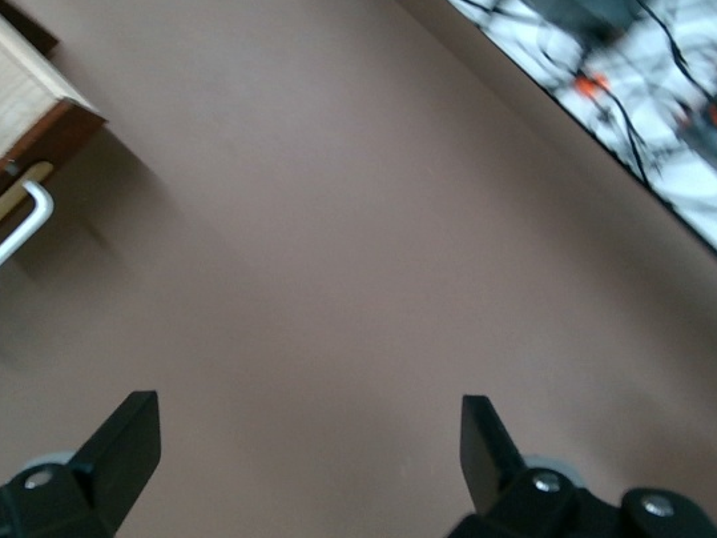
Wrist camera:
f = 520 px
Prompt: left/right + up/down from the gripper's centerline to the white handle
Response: 25.2 centimeters to the left, 3.5 centimeters up

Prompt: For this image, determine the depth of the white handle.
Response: 44.3 centimeters

